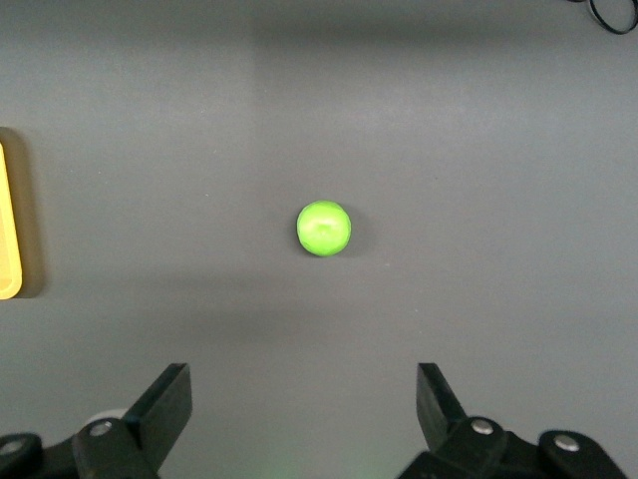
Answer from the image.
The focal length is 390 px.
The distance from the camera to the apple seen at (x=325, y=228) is 51.7 centimetres.
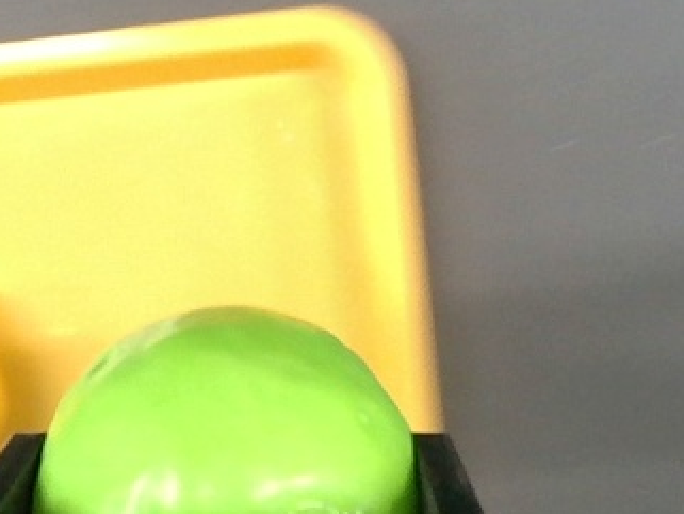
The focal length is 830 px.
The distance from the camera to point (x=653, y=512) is 41.5 centimetres.
